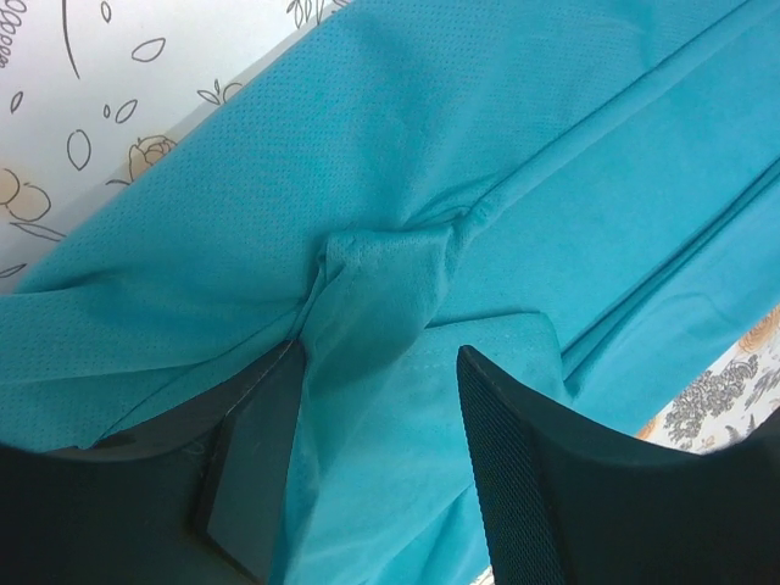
Question: how far from the teal cloth near (x=538, y=183) are the gripper tips right now
Reply in plain English.
Answer: roughly 8.9 centimetres

